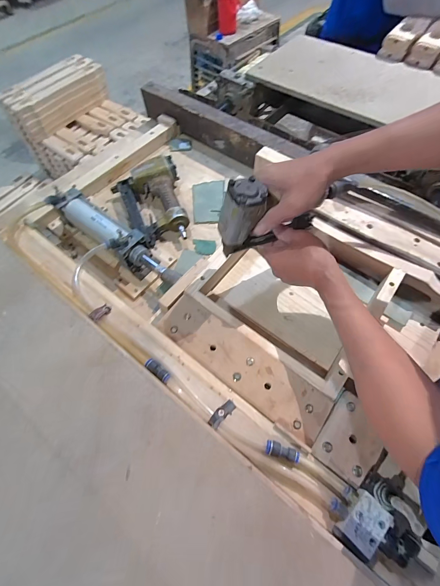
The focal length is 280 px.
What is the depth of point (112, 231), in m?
0.53
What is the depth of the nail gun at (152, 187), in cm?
63.2
